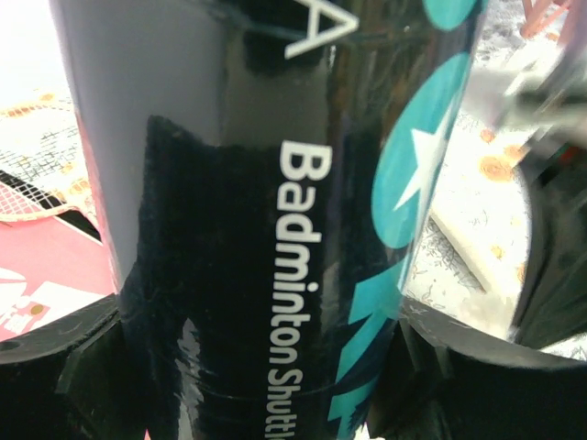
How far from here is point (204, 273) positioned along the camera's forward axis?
0.061m

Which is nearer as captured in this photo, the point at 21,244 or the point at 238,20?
the point at 238,20

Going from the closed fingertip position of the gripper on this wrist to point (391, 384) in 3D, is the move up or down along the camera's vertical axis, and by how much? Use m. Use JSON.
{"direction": "down", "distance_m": 0.022}

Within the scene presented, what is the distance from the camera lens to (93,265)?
385 millimetres

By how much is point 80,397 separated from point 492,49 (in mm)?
711

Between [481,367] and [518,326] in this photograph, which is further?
[518,326]

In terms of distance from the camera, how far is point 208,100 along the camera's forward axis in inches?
1.93

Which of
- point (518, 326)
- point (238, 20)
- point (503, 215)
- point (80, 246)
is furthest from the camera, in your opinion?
point (503, 215)

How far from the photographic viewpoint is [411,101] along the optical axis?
2.13 inches

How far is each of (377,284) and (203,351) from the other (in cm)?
3.3

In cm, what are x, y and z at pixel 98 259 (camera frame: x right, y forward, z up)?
(-19.9, 39.0, -4.1)

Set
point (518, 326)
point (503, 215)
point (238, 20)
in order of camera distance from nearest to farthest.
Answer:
point (238, 20) < point (518, 326) < point (503, 215)

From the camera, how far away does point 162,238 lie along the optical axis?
0.199 ft

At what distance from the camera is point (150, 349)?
0.250 ft

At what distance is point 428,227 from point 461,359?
1.246 feet

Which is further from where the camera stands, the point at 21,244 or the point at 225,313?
the point at 21,244

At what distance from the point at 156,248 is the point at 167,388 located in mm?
34

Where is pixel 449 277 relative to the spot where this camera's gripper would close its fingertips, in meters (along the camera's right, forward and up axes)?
(0.165, 0.249, -0.036)

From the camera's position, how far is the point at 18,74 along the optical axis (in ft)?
1.870

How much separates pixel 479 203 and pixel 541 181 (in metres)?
0.257

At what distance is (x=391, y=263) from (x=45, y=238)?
0.438 meters

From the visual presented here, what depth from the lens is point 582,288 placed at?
219mm

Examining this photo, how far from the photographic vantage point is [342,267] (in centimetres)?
6.3

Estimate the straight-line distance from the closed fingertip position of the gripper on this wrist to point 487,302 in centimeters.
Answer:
30.8

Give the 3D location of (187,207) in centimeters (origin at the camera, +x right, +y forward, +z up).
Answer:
(-1.5, 5.7, 0.2)

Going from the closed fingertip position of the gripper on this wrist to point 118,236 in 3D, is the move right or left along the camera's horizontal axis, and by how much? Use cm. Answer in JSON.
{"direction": "left", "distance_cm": 1.9}

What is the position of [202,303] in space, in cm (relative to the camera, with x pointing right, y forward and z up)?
(-1.5, 6.4, -1.4)
